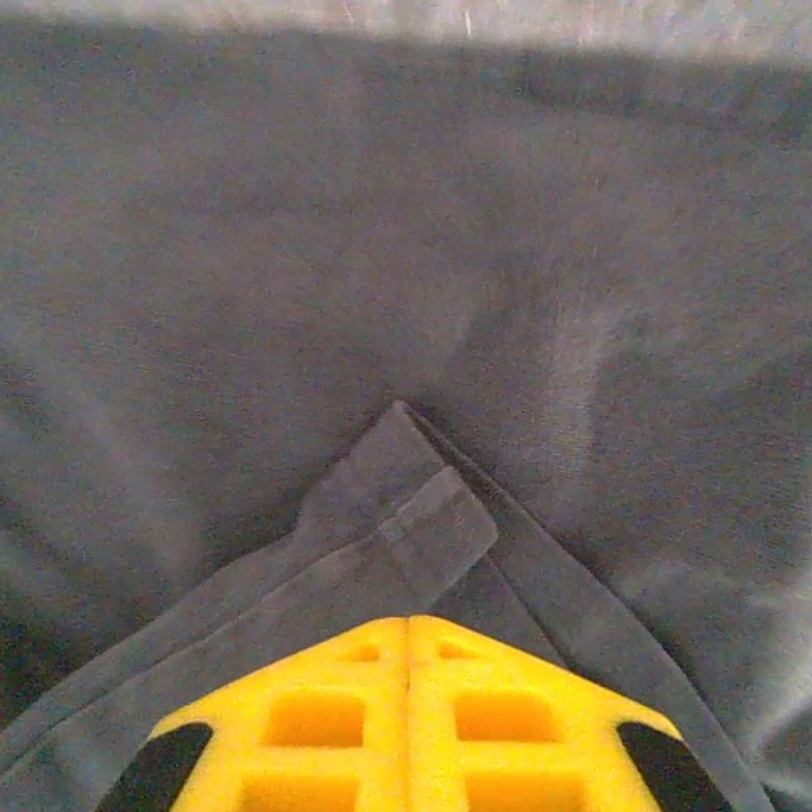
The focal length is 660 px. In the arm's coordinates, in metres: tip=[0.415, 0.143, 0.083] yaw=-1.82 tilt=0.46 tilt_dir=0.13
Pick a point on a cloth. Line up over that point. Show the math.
Cloth: pixel (164, 261)
Where the gripper would land: (461, 540)
Error right in the image ≈ -0.077 m
Error up in the image ≈ 0.068 m
Image right, in the arm's axes = (cos(yaw), sin(yaw)) = (cos(-1.82), sin(-1.82)) = (-0.247, -0.969)
Image up, in the arm's axes = (-sin(yaw), cos(yaw)) = (0.969, -0.247)
Move = error right · image right + error up · image up = -0.077 · (-0.247, -0.969) + 0.068 · (0.969, -0.247) = (0.085, 0.058) m
Goal = tip + move = (0.415, 0.143) + (0.085, 0.058) = (0.500, 0.201) m
Length of the move = √(0.085² + 0.058²) = 0.103 m
Lined up to begin with (within 0.02 m)? 0.103 ≥ 0.02, so no
